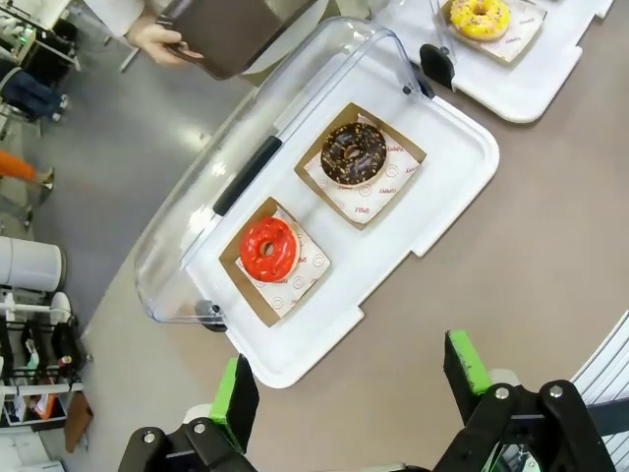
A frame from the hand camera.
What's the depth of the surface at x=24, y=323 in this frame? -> Its depth is about 77 in.
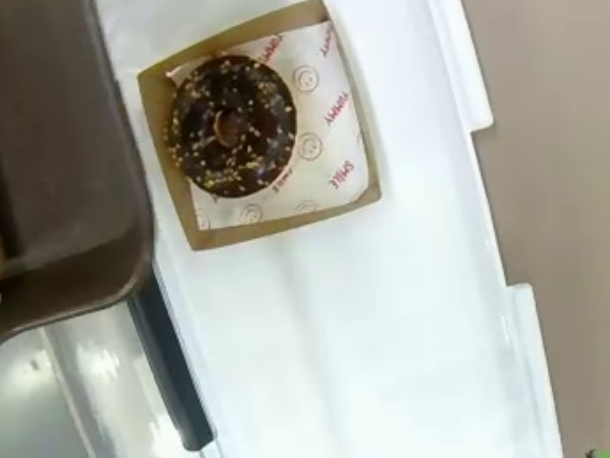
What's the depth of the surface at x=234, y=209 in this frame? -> Its depth is about 17 in.
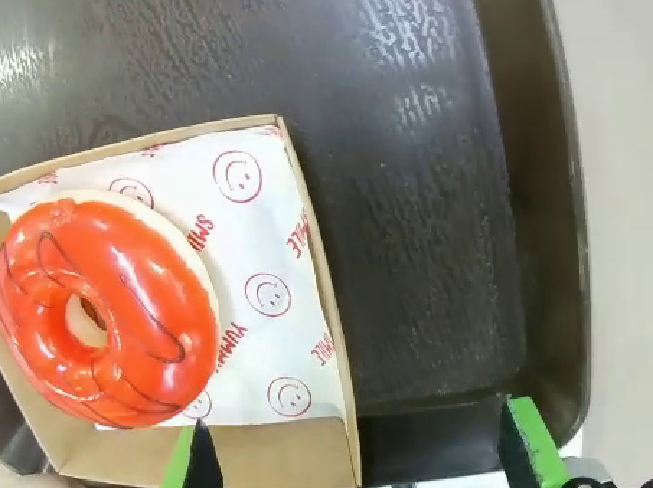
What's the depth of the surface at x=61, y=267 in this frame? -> Its depth is about 6 in.
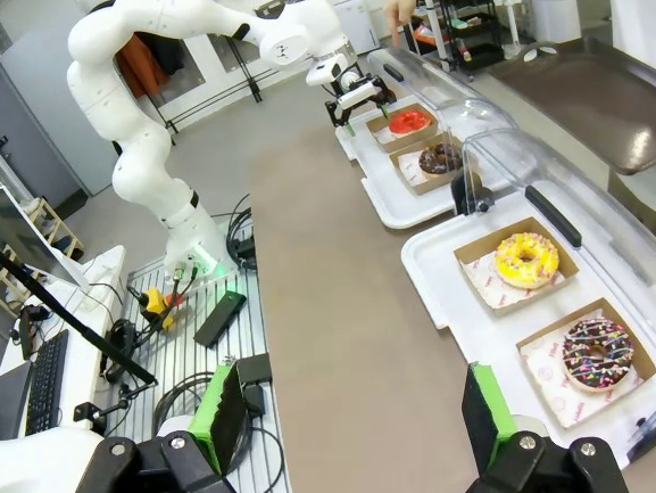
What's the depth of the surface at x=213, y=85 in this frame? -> Its depth is about 157 in.
